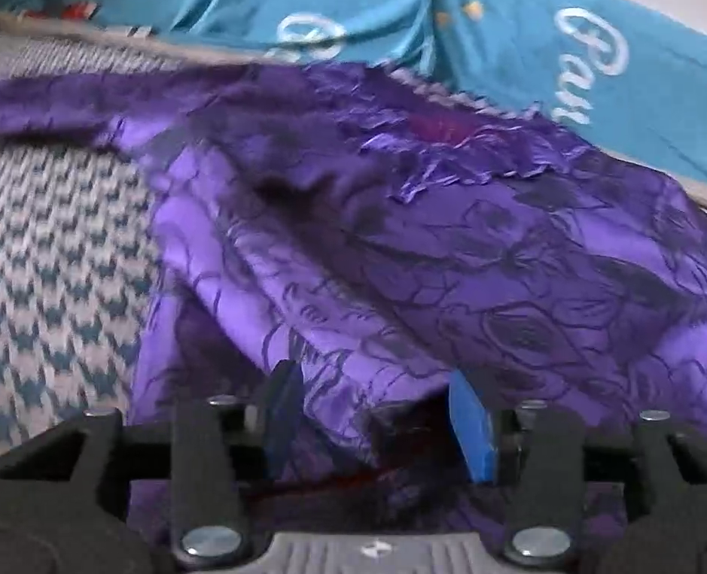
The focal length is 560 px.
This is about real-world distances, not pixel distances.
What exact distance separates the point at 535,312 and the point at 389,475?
0.143m

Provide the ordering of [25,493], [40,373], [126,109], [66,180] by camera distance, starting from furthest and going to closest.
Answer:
[126,109] → [66,180] → [40,373] → [25,493]

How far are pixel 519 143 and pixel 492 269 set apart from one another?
0.185 m

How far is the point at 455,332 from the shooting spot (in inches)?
10.56

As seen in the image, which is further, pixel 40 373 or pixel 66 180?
pixel 66 180

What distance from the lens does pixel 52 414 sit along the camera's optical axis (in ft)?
0.657

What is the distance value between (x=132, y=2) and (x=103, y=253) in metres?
0.458

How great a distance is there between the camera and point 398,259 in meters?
0.320

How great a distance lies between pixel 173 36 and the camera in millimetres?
566

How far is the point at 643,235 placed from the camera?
34.7 cm

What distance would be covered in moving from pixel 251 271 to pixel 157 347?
50 mm

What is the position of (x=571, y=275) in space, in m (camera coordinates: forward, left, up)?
(0.321, -0.130, 0.006)

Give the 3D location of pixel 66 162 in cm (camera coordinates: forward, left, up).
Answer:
(35.4, 20.2, 8.4)

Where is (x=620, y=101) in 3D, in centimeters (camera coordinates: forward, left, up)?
(51.4, -27.5, 18.8)

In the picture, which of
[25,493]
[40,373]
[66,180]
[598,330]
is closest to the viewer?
[25,493]

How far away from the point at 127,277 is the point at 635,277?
0.970ft

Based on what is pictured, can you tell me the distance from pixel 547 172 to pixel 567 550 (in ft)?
1.340

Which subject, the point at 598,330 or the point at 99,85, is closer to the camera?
the point at 598,330

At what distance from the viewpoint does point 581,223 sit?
1.184 ft

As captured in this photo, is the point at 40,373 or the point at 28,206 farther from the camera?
the point at 28,206

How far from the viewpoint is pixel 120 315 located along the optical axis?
0.252 metres

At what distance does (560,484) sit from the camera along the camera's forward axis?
7.1cm

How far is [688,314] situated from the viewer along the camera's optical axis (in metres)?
0.297
